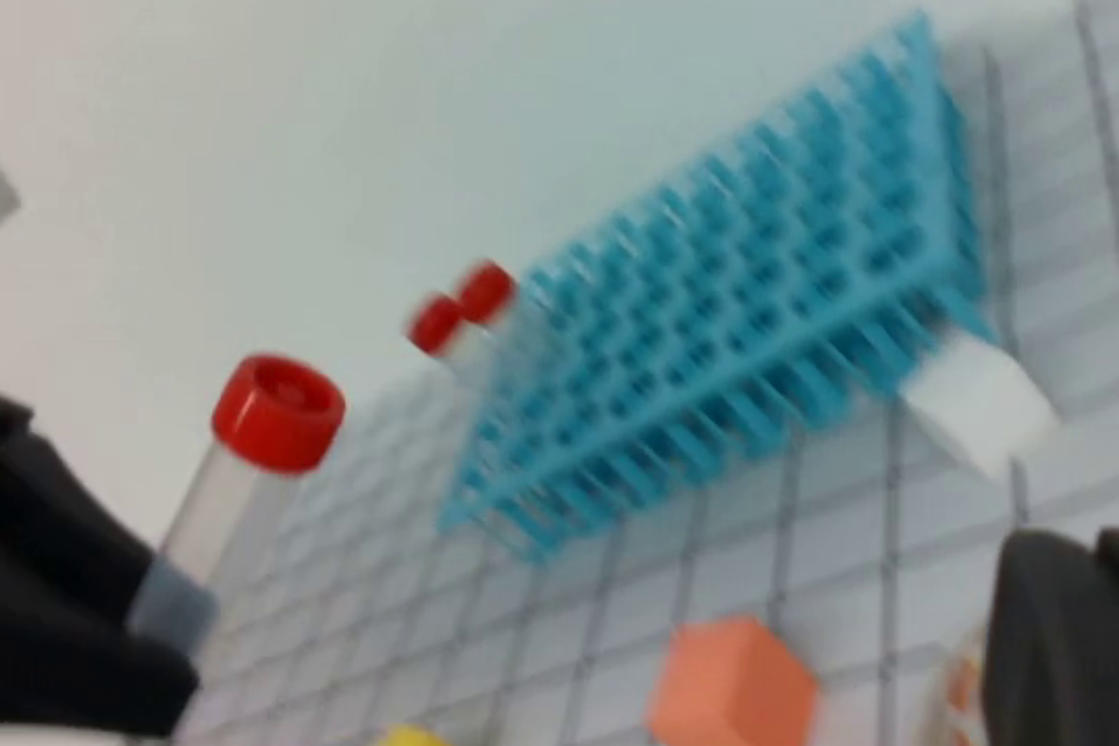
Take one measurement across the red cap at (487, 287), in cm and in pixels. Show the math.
True size ≈ 2.5 cm
Edges: (463, 312), (504, 271)
Size in pixels = √((504 − 463)² + (312 − 271)²) = 58 px
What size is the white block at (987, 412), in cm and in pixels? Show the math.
True size ≈ 3.8 cm
Edges: (933, 358), (1024, 449)
Size in pixels = √((1024 − 933)² + (449 − 358)²) = 129 px
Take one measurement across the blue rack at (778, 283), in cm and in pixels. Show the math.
True size ≈ 25.5 cm
Edges: (439, 518), (965, 164)
Size in pixels = √((965 − 439)² + (518 − 164)²) = 634 px
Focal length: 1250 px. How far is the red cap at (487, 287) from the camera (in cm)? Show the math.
Depth = focal length × true size ÷ size in pixels = 1250 × 2.5 ÷ 58 = 53.9 cm
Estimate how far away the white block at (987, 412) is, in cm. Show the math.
Depth = focal length × true size ÷ size in pixels = 1250 × 3.8 ÷ 129 = 36.8 cm
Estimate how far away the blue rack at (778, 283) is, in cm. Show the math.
Depth = focal length × true size ÷ size in pixels = 1250 × 25.5 ÷ 634 = 50.3 cm
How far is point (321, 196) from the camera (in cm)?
73.8
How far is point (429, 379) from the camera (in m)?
0.760
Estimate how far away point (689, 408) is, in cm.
46.6
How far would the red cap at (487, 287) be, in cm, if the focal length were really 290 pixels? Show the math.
Depth = focal length × true size ÷ size in pixels = 290 × 2.5 ÷ 58 = 12.5 cm
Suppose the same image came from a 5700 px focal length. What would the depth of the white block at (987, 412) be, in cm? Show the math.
Depth = focal length × true size ÷ size in pixels = 5700 × 3.8 ÷ 129 = 167.9 cm
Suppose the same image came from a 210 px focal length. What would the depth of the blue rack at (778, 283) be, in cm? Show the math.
Depth = focal length × true size ÷ size in pixels = 210 × 25.5 ÷ 634 = 8.4 cm
